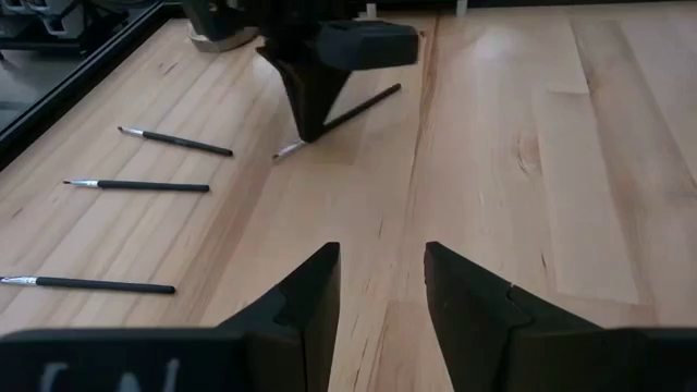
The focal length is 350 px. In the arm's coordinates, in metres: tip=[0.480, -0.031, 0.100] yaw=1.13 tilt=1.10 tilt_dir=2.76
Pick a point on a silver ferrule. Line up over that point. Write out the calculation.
Silver ferrule: at (23, 281)
Spot straight below the gripper: (393, 368)
Error right in the picture ≈ -0.258 m
Error up in the picture ≈ 0.065 m
Picture right, in the arm's axes = (cos(yaw), sin(yaw)) = (cos(1.13), sin(1.13)) = (0.427, 0.904)
Picture up, in the arm's axes = (-sin(yaw), cos(yaw)) = (-0.904, 0.427)
Move = error right · picture right + error up · picture up = -0.258 · (0.427, 0.904) + 0.065 · (-0.904, 0.427) = (-0.169, -0.205) m
New position = tip + move = (0.480, -0.031) + (-0.169, -0.205) = (0.311, -0.236) m
Distance to move = √((-0.169)² + (-0.205)²) = 0.266 m
Lined up before the move (within 0.02 m)? 0.266 ≥ 0.02, so no
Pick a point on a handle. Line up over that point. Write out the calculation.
Handle: at (51, 282)
Spot straight below the gripper: (393, 368)
Error right in the picture ≈ -0.234 m
Error up in the picture ≈ 0.062 m
Picture right, in the arm's axes = (cos(yaw), sin(yaw)) = (cos(1.13), sin(1.13)) = (0.427, 0.904)
Picture up, in the arm's axes = (-sin(yaw), cos(yaw)) = (-0.904, 0.427)
Move = error right · picture right + error up · picture up = -0.234 · (0.427, 0.904) + 0.062 · (-0.904, 0.427) = (-0.156, -0.185) m
New position = tip + move = (0.480, -0.031) + (-0.156, -0.185) = (0.324, -0.216) m
Distance to move = √((-0.156)² + (-0.185)²) = 0.242 m
Lined up before the move (within 0.02 m)? 0.242 ≥ 0.02, so no
